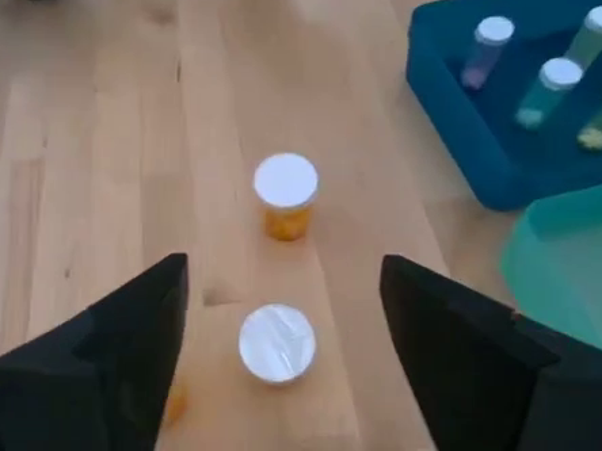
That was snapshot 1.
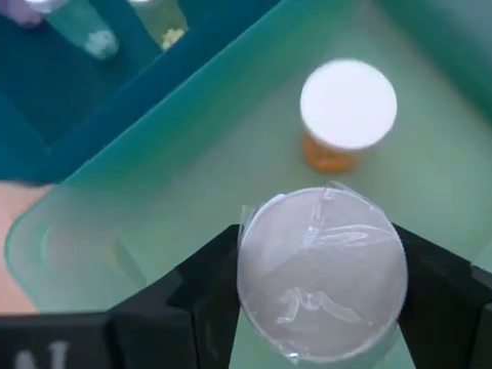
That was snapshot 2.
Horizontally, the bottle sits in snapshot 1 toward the right.
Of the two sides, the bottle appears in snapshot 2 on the left.
